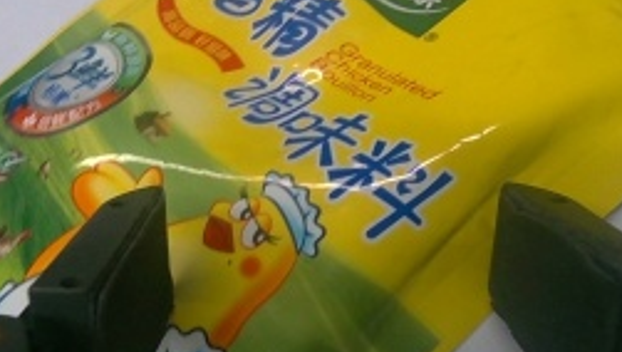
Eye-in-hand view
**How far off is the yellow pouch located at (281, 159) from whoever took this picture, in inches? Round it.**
Estimated at 4 inches.

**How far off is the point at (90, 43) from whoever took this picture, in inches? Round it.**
Estimated at 6 inches.

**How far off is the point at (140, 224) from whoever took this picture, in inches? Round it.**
Estimated at 3 inches.

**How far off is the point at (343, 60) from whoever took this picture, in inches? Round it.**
Estimated at 5 inches.

